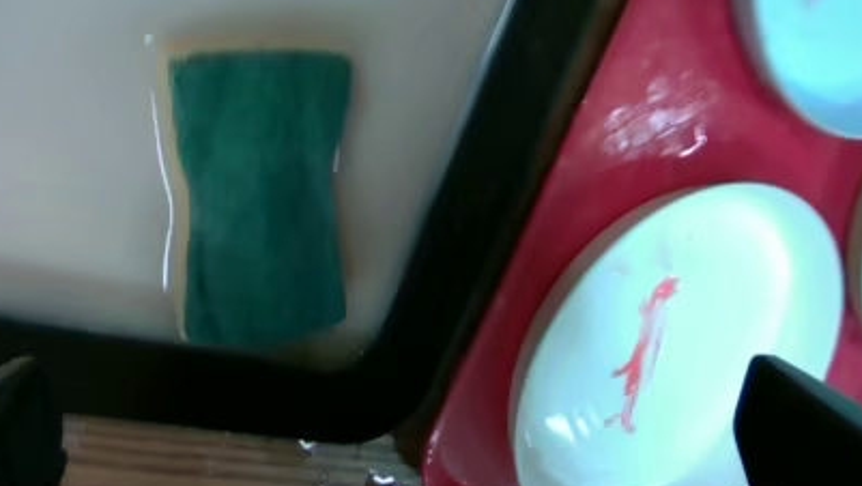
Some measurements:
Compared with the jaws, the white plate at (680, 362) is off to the right.
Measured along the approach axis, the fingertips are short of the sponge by 12.1 centimeters.
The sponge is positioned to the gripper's left.
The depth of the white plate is 33.2 centimeters.
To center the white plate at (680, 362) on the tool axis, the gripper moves 13.6 centimeters to the right and 16.6 centimeters down.
